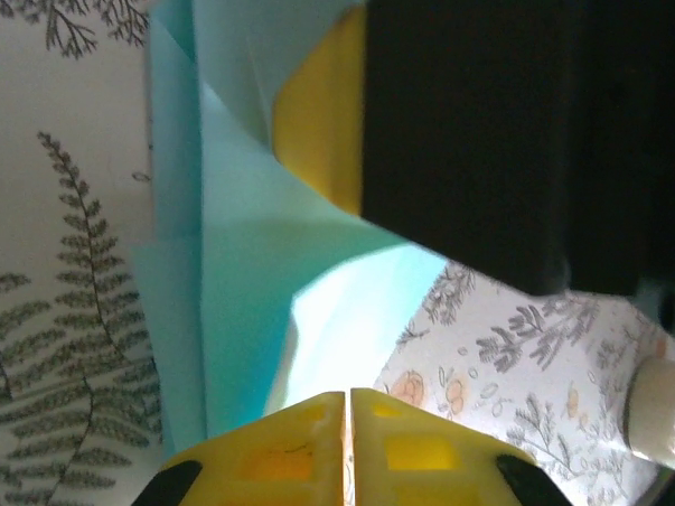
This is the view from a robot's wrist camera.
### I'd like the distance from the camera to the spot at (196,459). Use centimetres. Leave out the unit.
6.5

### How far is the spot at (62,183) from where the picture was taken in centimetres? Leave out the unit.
8.4

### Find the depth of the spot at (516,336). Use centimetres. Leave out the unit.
18.5

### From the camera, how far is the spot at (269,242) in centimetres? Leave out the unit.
11.1

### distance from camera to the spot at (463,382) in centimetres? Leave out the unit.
16.5

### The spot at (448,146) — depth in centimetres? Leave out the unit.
6.6

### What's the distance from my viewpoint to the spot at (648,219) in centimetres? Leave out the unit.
6.4

